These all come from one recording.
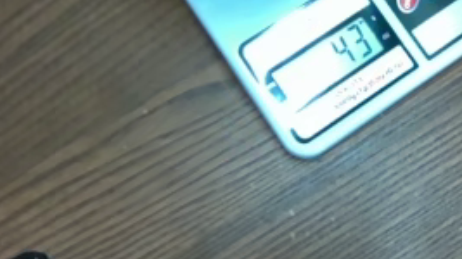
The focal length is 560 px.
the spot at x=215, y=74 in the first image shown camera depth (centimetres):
28.6
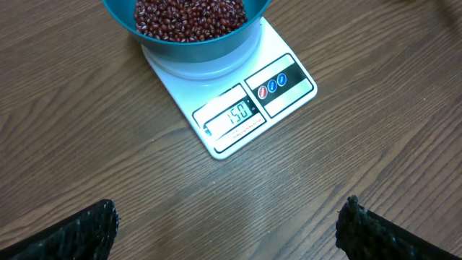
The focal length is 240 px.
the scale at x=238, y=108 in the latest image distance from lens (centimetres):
26.9
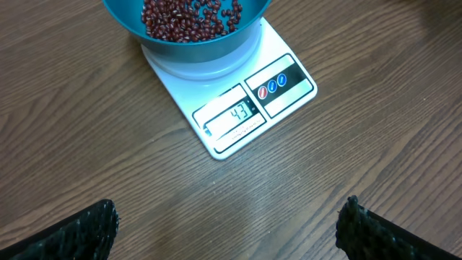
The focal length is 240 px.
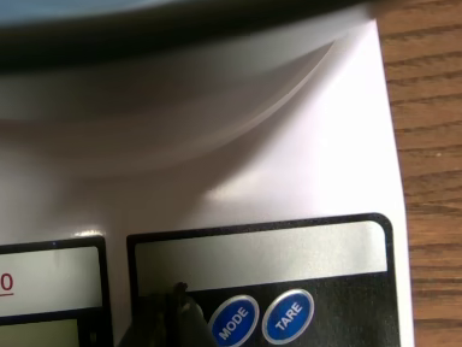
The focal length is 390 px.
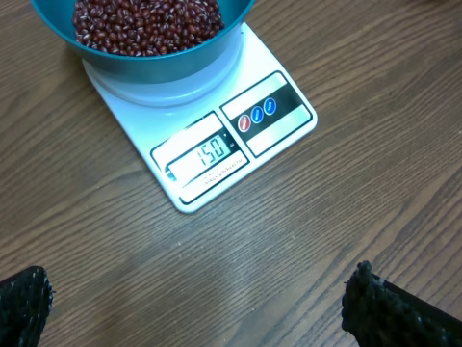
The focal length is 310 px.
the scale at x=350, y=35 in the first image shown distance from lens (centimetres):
25.9
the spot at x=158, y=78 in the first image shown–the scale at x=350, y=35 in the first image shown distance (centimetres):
9.8
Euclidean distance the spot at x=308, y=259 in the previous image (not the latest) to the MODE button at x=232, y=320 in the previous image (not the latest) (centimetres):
2.4
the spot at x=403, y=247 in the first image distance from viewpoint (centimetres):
25.7
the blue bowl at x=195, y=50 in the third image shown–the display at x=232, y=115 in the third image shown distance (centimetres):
8.7
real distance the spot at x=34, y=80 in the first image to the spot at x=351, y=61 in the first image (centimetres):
15.9
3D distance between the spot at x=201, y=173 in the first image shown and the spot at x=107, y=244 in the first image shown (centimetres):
5.3
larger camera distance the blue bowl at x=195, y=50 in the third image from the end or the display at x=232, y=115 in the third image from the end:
display
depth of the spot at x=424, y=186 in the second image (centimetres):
27.0
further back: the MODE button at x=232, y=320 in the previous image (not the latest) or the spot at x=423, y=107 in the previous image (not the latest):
spot at x=423, y=107 in the previous image (not the latest)
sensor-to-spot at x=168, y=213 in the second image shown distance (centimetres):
25.6
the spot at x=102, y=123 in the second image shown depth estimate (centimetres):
28.0
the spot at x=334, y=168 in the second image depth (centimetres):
27.3
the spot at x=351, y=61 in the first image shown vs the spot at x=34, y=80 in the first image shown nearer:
spot at x=351, y=61 in the first image shown
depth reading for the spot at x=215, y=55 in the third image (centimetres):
23.3
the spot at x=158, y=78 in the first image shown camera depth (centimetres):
29.0
